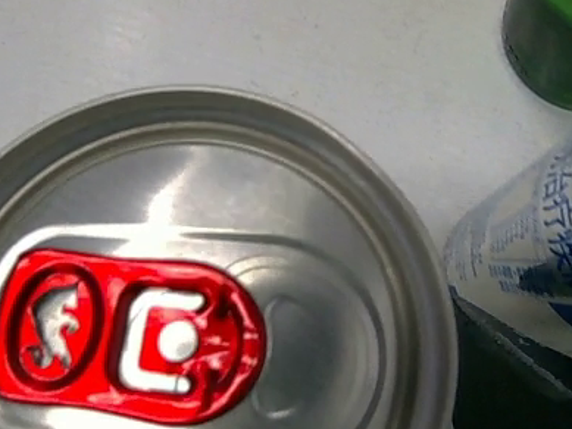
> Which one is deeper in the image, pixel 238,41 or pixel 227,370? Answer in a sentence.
Measured from the camera, the farther of pixel 227,370 and pixel 238,41 is pixel 238,41.
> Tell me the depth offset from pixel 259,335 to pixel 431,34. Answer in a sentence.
The front-to-back separation from pixel 259,335 back to pixel 431,34 is 4.9 in.
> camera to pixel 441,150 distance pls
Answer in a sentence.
Looking through the camera, pixel 441,150 is about 8.0 in away.
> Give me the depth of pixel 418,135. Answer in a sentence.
The camera sees pixel 418,135 at a depth of 8.0 in.
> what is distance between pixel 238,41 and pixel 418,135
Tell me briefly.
Straight-line distance, pixel 238,41 to pixel 418,135: 2.9 in.
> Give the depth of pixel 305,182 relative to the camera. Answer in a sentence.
In camera coordinates, pixel 305,182 has a depth of 4.0 in.
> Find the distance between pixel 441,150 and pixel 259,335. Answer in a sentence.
Measured in 3D, the distance from pixel 441,150 to pixel 259,335 is 5.3 in.
